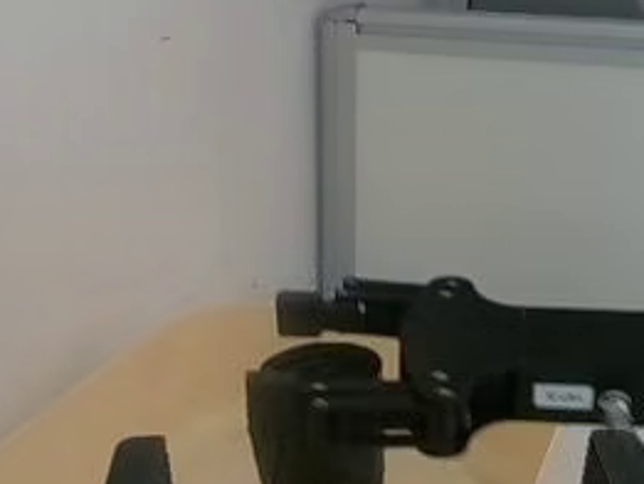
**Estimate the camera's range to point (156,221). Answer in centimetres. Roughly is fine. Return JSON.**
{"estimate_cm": 66}

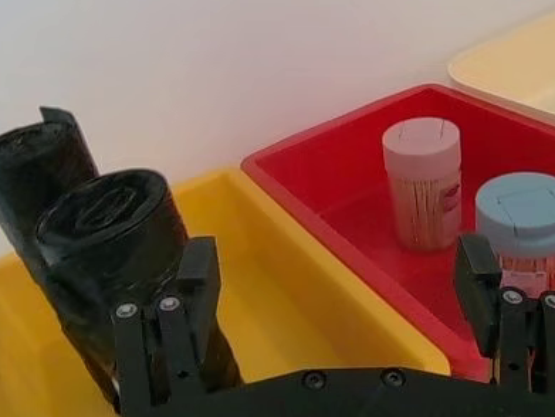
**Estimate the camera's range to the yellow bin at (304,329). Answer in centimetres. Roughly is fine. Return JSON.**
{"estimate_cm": 37}

